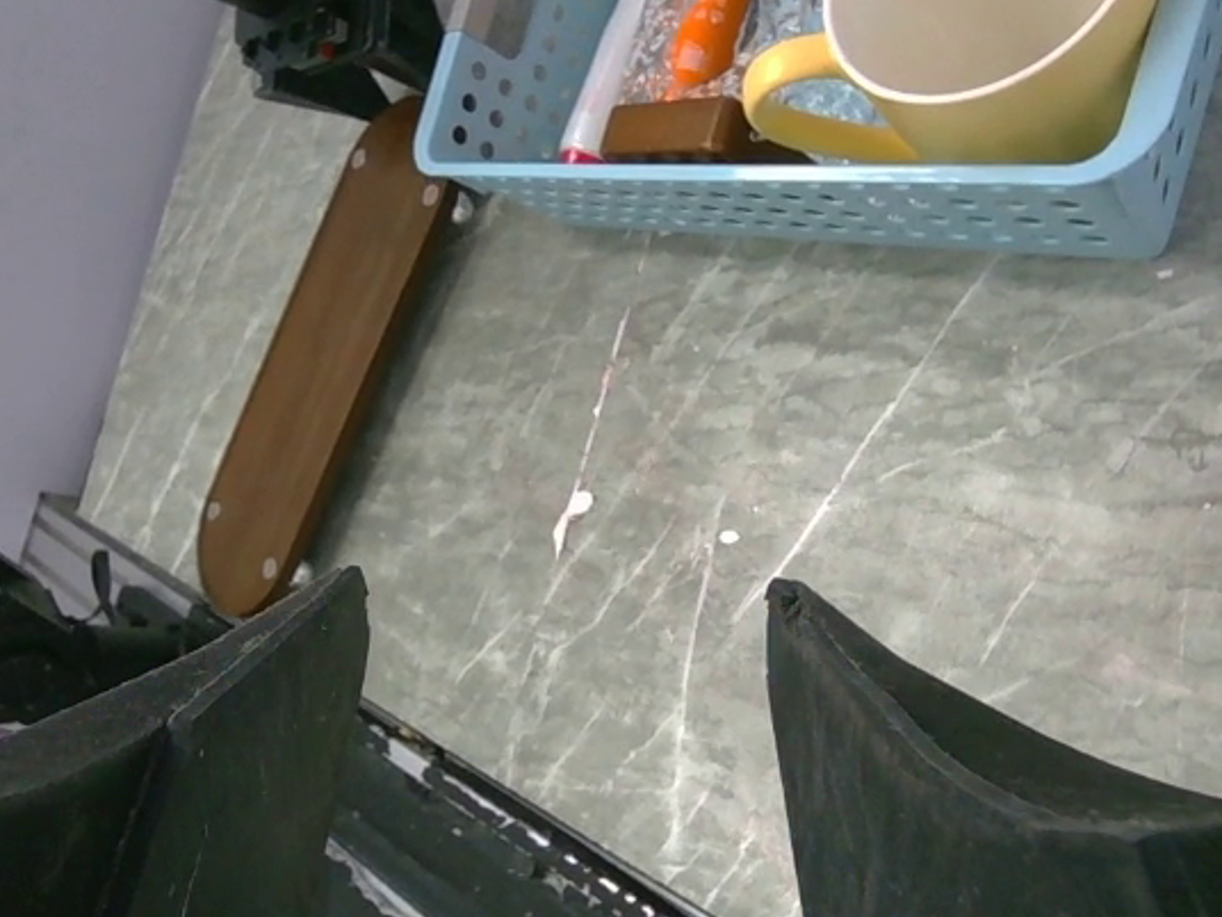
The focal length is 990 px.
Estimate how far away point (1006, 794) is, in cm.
6.7
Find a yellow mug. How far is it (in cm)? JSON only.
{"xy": [988, 14], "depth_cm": 30.2}
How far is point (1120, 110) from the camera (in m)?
0.25
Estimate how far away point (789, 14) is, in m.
0.41
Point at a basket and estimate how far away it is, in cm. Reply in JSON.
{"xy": [1088, 208], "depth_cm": 26.5}
